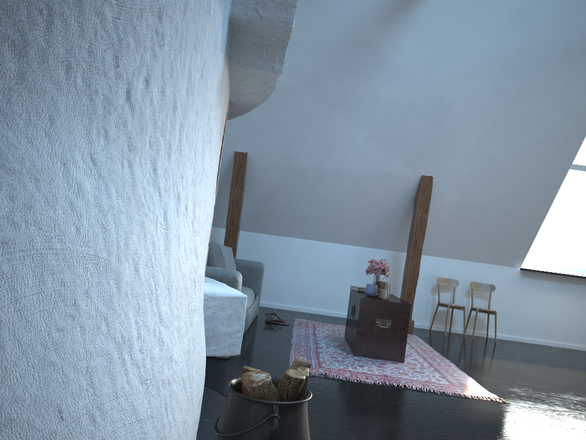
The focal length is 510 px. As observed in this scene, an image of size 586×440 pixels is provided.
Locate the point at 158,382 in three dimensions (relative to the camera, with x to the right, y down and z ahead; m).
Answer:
(-0.24, 0.29, 0.90)

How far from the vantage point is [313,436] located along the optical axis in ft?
7.52

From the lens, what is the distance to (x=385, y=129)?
566cm

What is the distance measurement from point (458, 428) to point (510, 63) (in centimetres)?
381

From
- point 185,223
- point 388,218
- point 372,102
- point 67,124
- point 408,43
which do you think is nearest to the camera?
point 67,124

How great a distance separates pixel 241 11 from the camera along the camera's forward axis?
1.45 metres

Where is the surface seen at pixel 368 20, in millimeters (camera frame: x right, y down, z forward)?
(738, -1950, 4976)

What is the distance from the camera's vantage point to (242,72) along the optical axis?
1632 millimetres

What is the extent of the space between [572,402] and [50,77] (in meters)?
4.00

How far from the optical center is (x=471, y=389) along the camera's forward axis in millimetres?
3585

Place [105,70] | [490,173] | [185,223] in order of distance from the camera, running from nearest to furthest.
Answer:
[105,70] < [185,223] < [490,173]

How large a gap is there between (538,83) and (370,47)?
5.77 feet

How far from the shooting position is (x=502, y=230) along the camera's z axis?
6.33 meters

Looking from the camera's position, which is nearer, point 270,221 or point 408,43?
point 408,43

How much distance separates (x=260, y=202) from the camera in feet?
21.1

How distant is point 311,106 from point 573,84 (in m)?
2.68

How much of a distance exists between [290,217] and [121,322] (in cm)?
572

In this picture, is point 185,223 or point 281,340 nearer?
point 185,223

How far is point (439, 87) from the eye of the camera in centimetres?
531

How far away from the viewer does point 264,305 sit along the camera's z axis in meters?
6.69

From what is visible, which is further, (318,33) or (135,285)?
(318,33)

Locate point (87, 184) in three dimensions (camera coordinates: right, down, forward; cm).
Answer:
(-34, -6, 84)

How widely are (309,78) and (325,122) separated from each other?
544mm
